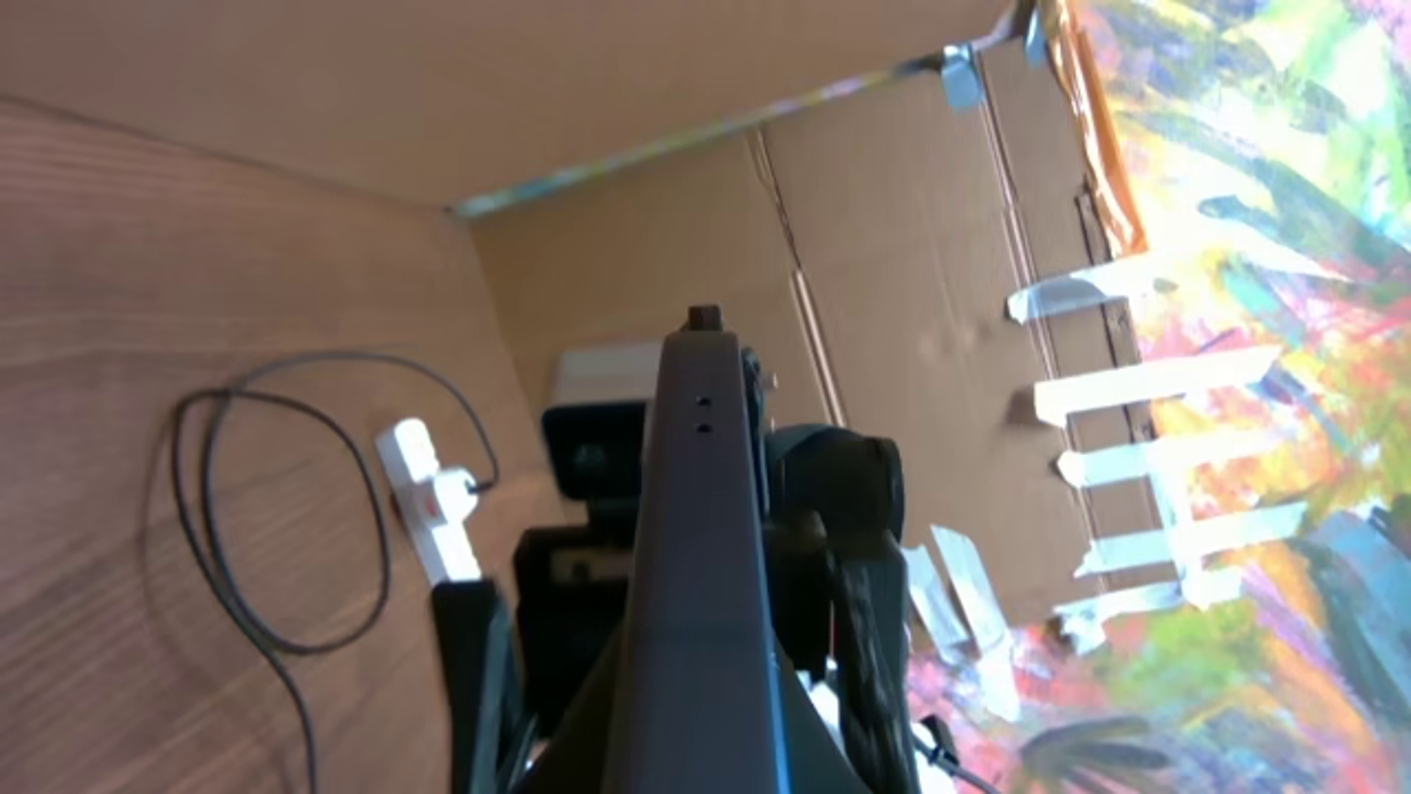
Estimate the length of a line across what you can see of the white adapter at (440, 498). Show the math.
Actual span ≈ 6.8 cm
Edges: (402, 513), (473, 487)
Span in pixels = √((473 - 402)² + (513 - 487)²) = 76 px
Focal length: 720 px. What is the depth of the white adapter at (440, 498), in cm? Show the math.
Depth = focal length × actual span / span in pixels = 720 × 6.8 / 76 = 64.4 cm
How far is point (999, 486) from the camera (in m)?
1.03
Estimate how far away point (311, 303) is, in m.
0.64
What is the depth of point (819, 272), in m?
1.01
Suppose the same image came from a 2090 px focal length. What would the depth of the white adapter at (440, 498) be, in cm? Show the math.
Depth = focal length × actual span / span in pixels = 2090 × 6.8 / 76 = 187.0 cm
